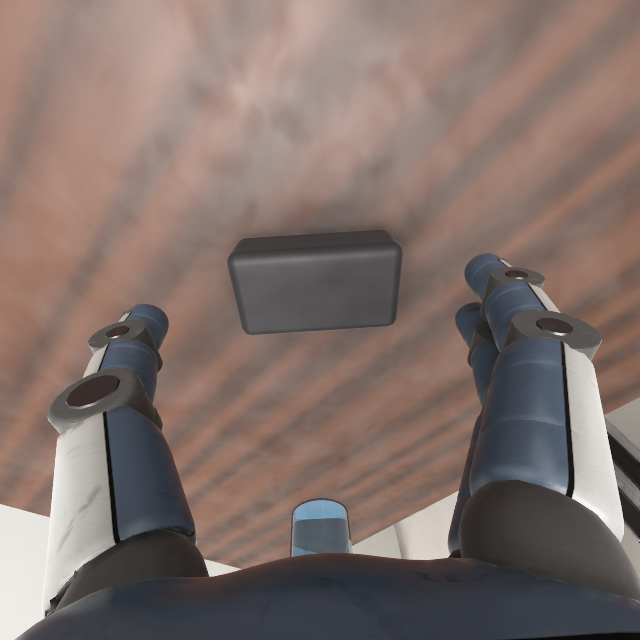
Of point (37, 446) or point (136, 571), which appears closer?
point (136, 571)

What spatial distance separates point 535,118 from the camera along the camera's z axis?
14.3cm

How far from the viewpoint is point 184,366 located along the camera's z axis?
217mm

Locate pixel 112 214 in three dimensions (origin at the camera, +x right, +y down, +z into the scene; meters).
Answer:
(-0.115, -0.059, 0.159)

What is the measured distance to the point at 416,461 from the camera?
0.292 m

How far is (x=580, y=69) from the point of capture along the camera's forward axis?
0.439 ft

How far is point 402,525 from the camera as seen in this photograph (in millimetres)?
1168

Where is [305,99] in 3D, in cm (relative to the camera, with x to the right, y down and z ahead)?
(-0.7, -10.5, 13.6)

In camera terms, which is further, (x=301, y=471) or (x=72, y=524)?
(x=301, y=471)

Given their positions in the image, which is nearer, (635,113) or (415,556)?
(635,113)

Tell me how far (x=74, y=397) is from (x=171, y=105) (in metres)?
0.136

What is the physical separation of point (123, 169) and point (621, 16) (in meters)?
0.241

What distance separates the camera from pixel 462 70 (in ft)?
0.434

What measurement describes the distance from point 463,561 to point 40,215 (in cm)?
22.9

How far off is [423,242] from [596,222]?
4.07 inches

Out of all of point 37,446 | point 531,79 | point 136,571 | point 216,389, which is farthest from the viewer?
point 37,446

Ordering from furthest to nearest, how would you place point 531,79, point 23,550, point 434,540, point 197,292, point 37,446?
1. point 434,540
2. point 23,550
3. point 37,446
4. point 197,292
5. point 531,79

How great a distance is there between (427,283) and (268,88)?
138 mm

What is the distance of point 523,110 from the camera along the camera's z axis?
0.141 meters

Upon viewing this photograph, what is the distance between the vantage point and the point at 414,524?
1133 millimetres

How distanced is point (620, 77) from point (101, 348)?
9.93 inches

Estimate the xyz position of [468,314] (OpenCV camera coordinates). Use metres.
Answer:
(0.065, -0.002, 0.125)

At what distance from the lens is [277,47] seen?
0.414 ft
